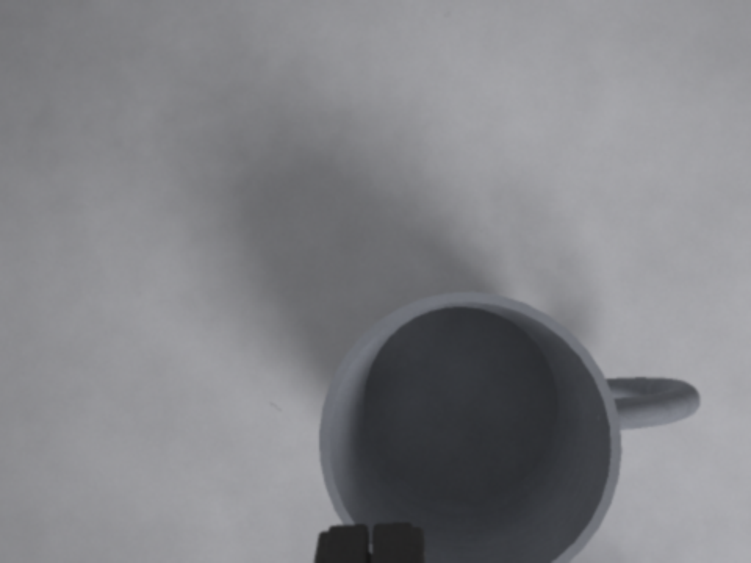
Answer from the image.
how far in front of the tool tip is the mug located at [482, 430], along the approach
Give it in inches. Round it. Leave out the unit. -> 5
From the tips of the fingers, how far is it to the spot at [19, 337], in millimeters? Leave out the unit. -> 236
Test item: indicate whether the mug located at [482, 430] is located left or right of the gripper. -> right
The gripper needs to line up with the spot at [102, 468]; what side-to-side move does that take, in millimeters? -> 131 to the left
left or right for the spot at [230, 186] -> left
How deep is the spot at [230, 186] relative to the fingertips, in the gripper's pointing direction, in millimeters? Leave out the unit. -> 178
